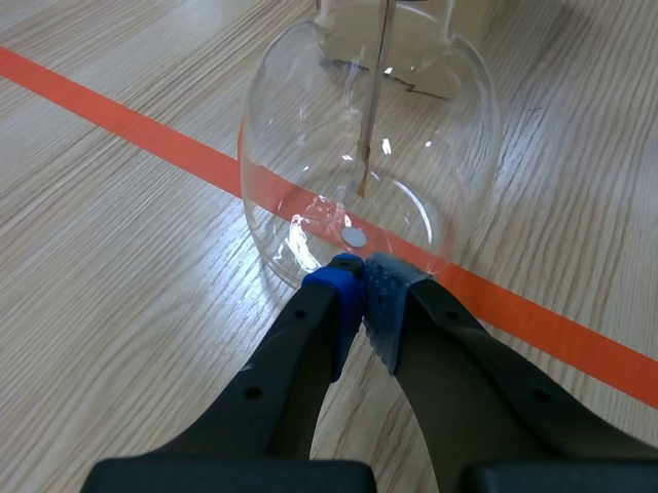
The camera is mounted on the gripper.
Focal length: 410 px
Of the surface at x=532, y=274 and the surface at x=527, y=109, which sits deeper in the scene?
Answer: surface at x=527, y=109
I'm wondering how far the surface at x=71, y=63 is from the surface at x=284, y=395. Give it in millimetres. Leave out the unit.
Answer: 281
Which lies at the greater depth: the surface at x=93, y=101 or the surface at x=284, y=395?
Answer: surface at x=93, y=101
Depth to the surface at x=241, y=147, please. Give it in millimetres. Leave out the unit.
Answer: 226
